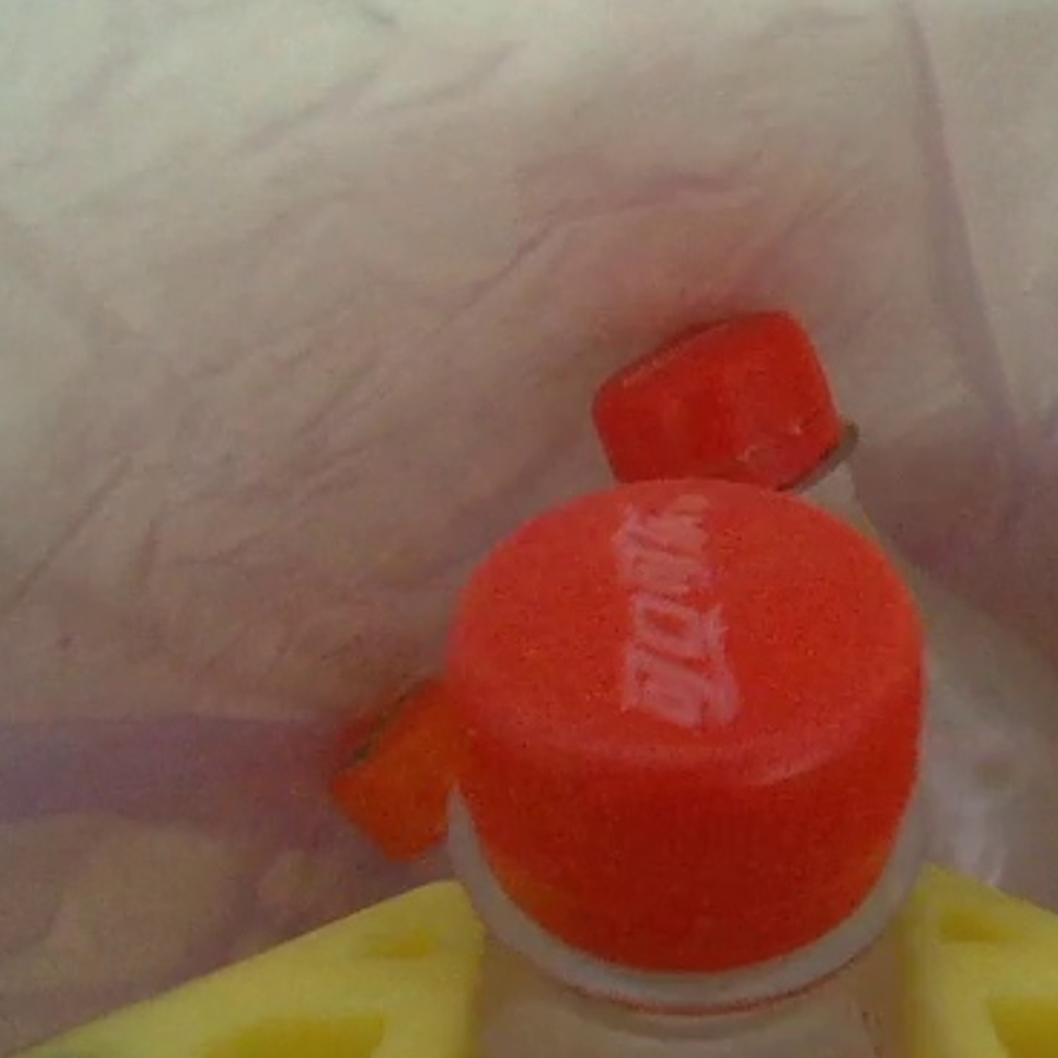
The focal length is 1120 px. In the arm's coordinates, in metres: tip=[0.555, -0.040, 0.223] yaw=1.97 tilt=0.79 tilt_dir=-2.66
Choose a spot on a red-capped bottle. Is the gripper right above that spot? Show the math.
Red-capped bottle: pixel (685, 711)
Going straight down, the gripper lands at: (684, 935)
Offset right in the picture: about 0.004 m
Offset up in the picture: about 0.012 m
Picture right, in the arm's axes = (cos(yaw), sin(yaw)) = (cos(1.97), sin(1.97)) = (-0.389, 0.921)
Picture up, in the arm's axes = (-sin(yaw), cos(yaw)) = (-0.921, -0.389)
Move = offset right * picture right + offset up * picture up = 0.004 * (-0.389, 0.921) + 0.012 * (-0.921, -0.389) = (-0.013, -0.001) m
Goal = tip + move = (0.555, -0.040) + (-0.013, -0.001) = (0.542, -0.041) m
Length of the move = sqrt((-0.013)^2 + (-0.001)^2) = 0.013 m
Lined up (within 0.02 m)? 0.013 < 0.02, so yes
